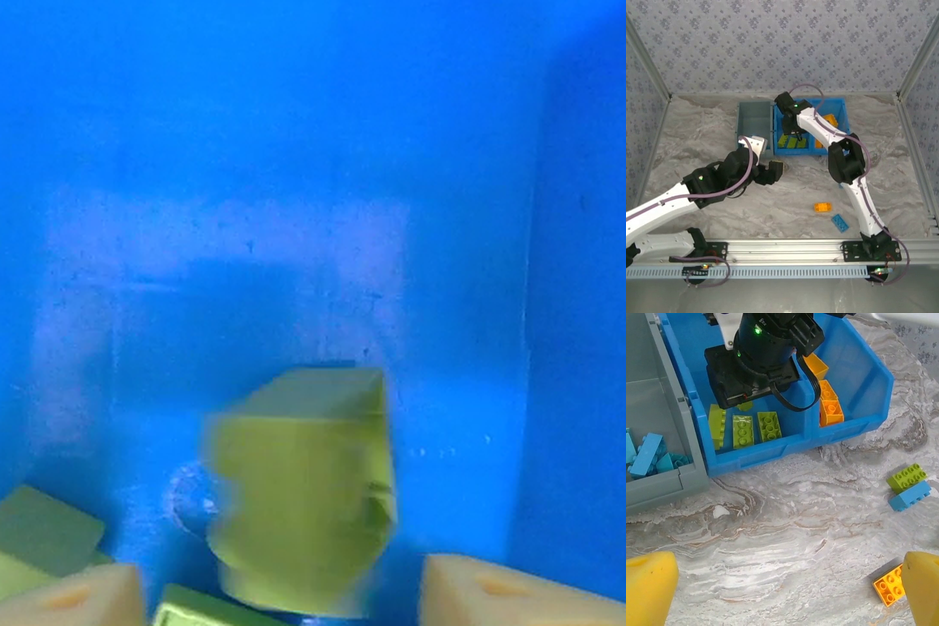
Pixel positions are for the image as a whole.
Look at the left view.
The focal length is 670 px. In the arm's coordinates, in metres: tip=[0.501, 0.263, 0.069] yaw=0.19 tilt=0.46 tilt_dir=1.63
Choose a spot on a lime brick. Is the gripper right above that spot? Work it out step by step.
Lime brick: at (298, 490)
Where the gripper would land: (282, 590)
Offset right in the image ~ 0.002 m
Offset up in the image ~ 0.015 m
Image right, in the arm's axes = (cos(yaw), sin(yaw)) = (cos(0.19), sin(0.19)) = (0.982, 0.189)
Image up, in the arm's axes = (-sin(yaw), cos(yaw)) = (-0.189, 0.982)
Move = offset right * image right + offset up * image up = 0.002 * (0.982, 0.189) + 0.015 * (-0.189, 0.982) = (-0.001, 0.015) m
Goal = tip + move = (0.501, 0.263) + (-0.001, 0.015) = (0.500, 0.278) m
Length of the move = sqrt((-0.001)**2 + 0.015**2) = 0.015 m
Lined up (within 0.02 m)? 0.015 < 0.02, so yes
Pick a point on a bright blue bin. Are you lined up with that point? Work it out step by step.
Bright blue bin: at (205, 131)
Where the gripper would land: (282, 590)
Offset right in the image ~ -0.011 m
Offset up in the image ~ 0.076 m
Image right, in the arm's axes = (cos(yaw), sin(yaw)) = (cos(0.19), sin(0.19)) = (0.982, 0.189)
Image up, in the arm's axes = (-sin(yaw), cos(yaw)) = (-0.189, 0.982)
Move = offset right * image right + offset up * image up = -0.011 * (0.982, 0.189) + 0.076 * (-0.189, 0.982) = (-0.025, 0.073) m
Goal = tip + move = (0.501, 0.263) + (-0.025, 0.073) = (0.476, 0.336) m
Length of the move = sqrt((-0.025)**2 + 0.073**2) = 0.077 m
Lined up (within 0.02 m)? 0.077 >= 0.02, so no
